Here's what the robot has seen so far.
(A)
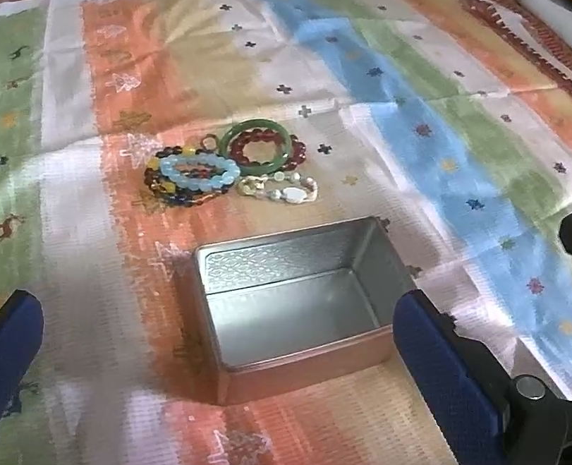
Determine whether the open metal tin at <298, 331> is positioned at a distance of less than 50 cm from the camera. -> Yes.
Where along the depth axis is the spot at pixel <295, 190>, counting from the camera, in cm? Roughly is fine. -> The camera is 42 cm from the spot at pixel <295, 190>.
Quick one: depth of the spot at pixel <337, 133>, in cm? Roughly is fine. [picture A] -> Looks like 48 cm.
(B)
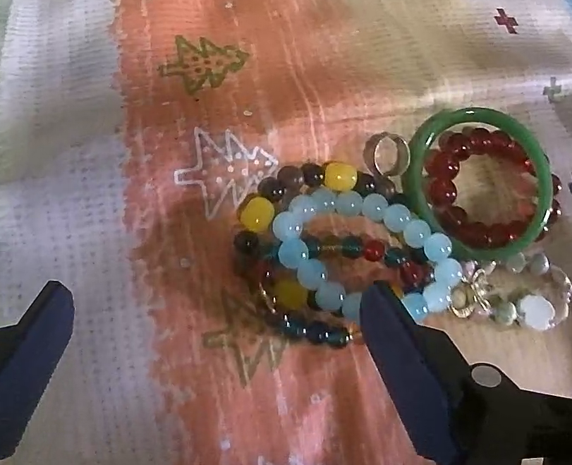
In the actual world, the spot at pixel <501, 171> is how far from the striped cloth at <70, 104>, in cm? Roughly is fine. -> About 21 cm apart.
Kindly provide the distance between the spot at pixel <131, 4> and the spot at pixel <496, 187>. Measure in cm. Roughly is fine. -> I'd say 21 cm.
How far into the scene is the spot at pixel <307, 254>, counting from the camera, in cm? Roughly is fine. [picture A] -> Roughly 33 cm.
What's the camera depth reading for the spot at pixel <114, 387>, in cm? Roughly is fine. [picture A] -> Close to 26 cm.
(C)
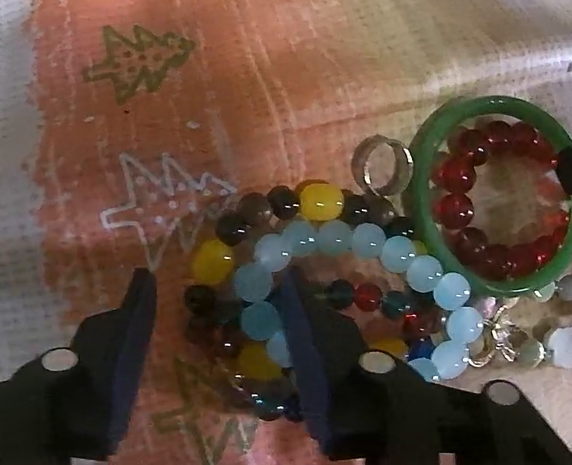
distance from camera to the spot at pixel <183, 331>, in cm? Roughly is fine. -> Around 13 cm.
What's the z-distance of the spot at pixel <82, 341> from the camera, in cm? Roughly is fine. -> 8 cm.
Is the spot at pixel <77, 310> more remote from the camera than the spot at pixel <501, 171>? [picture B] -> No.
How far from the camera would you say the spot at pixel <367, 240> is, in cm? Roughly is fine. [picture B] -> 18 cm or so.
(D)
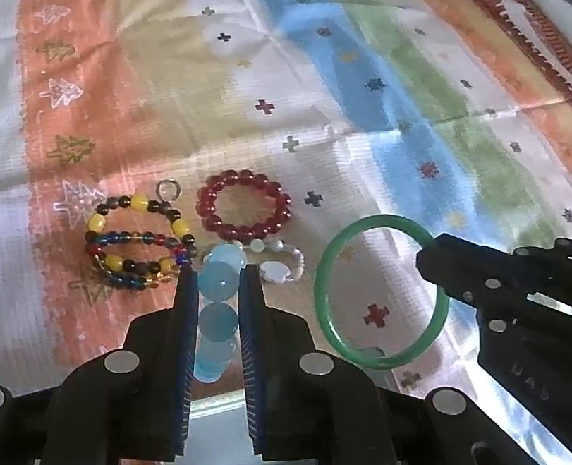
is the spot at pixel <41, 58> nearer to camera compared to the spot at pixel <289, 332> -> No.
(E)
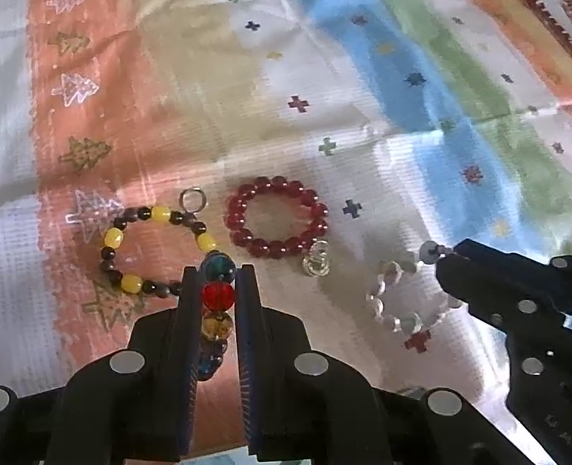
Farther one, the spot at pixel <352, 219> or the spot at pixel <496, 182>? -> The spot at pixel <496, 182> is further.
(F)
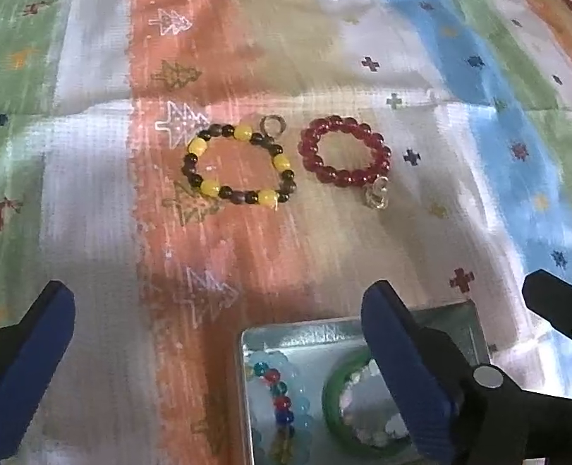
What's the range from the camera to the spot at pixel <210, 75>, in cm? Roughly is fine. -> Estimated at 35 cm.
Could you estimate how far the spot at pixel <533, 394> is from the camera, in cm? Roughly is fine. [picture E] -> Maybe 11 cm.
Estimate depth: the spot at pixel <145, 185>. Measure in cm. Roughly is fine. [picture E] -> The spot at pixel <145, 185> sits about 30 cm away.
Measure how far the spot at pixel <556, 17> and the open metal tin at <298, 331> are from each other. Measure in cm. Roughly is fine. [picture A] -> 109 cm
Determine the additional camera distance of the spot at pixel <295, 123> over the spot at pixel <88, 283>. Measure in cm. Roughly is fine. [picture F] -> The gap is 10 cm.
